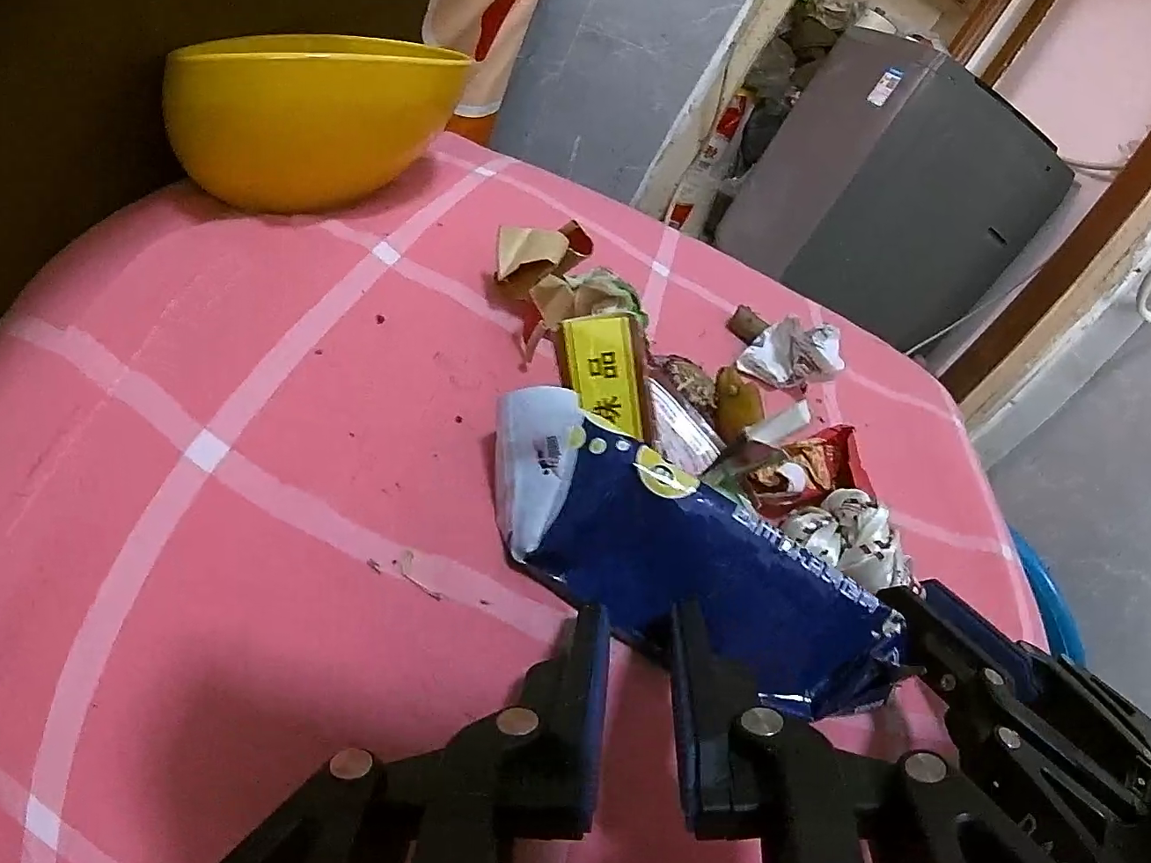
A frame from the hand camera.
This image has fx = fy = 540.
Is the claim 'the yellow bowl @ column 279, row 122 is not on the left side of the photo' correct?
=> no
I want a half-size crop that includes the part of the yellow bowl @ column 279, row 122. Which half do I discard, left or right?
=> right
